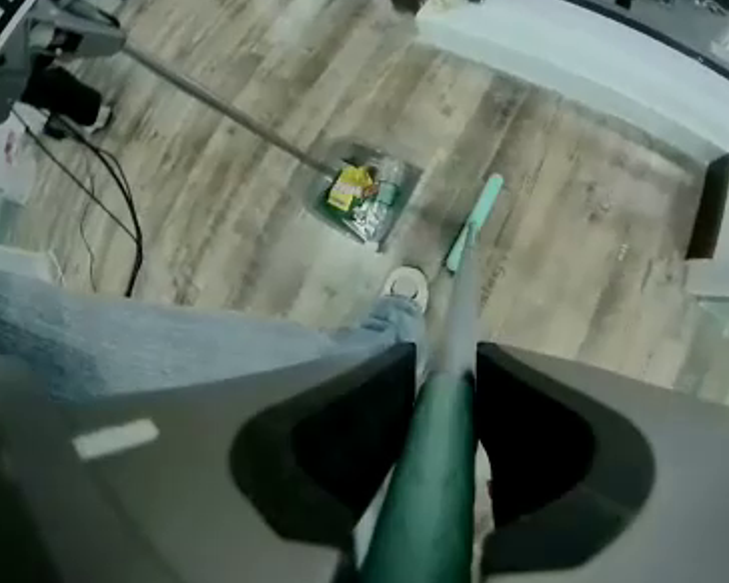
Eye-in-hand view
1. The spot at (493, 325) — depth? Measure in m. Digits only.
0.696
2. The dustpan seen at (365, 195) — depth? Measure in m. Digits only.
0.767
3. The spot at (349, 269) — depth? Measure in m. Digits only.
0.815
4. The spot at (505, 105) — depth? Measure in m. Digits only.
0.647
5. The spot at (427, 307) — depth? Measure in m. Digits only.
0.749
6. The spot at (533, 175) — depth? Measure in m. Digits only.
0.637
